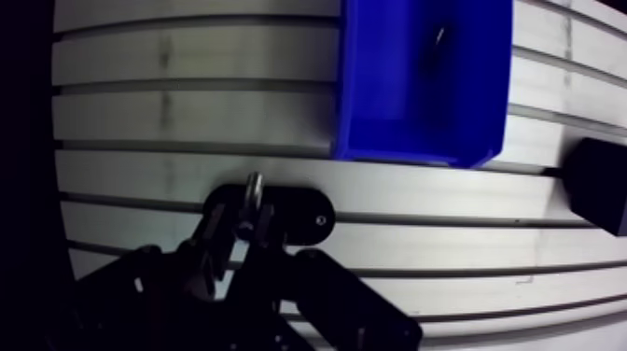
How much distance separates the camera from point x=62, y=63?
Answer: ~9.9 inches.
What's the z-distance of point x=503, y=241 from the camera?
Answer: ~11.4 inches.
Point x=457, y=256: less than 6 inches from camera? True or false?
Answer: False.
